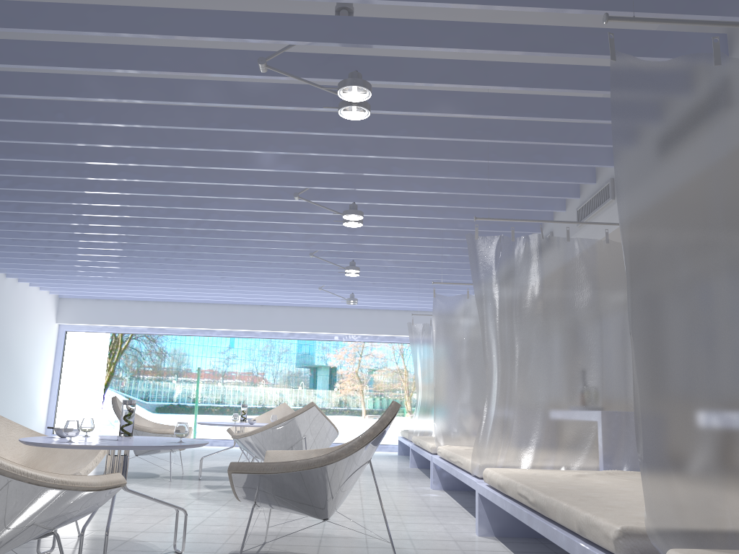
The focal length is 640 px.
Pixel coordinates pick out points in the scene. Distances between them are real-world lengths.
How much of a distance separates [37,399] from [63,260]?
3.38m

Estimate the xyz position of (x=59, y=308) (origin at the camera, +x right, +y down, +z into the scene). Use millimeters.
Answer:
(-5436, 551, 11225)

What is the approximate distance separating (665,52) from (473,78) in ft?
3.12

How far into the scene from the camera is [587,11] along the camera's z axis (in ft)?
9.23

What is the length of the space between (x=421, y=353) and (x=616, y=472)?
4991 millimetres

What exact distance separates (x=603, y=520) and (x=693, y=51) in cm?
237

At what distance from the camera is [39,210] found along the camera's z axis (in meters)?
6.14

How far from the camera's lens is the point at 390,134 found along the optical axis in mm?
4154

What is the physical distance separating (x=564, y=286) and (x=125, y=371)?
1074 cm

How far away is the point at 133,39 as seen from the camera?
14.0 ft

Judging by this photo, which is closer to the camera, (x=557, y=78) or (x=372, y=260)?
(x=557, y=78)

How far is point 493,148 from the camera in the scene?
14.9 feet

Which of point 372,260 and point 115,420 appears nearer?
point 372,260

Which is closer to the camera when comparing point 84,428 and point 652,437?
point 652,437

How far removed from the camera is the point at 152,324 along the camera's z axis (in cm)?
1121

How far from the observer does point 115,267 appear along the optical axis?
853cm

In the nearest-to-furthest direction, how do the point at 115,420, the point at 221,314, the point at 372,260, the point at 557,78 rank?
the point at 557,78 < the point at 372,260 < the point at 221,314 < the point at 115,420

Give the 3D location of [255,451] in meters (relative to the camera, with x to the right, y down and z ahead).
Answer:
(-0.96, 1.46, 5.37)

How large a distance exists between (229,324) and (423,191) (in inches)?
271

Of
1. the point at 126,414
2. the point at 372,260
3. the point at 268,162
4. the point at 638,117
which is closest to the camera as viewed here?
the point at 638,117

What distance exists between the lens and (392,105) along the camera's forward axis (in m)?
3.82

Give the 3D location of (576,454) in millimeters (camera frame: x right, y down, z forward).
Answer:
(1276, 1098, 3949)

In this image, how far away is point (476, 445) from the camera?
397cm
